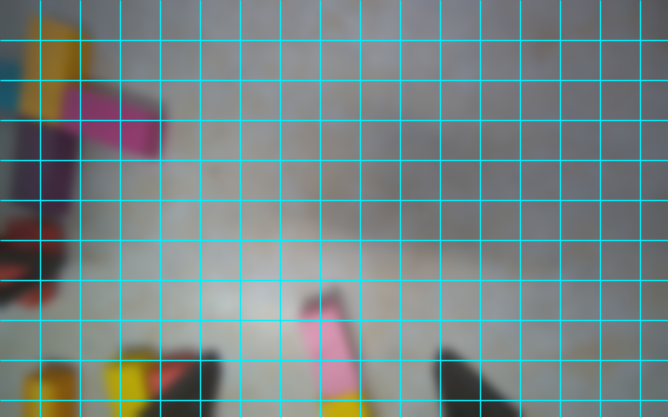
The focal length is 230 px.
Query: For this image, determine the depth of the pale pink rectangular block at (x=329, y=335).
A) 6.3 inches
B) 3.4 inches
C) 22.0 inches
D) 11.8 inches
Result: A)
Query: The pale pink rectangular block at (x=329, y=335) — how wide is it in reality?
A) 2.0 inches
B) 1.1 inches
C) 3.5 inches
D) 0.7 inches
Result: B)
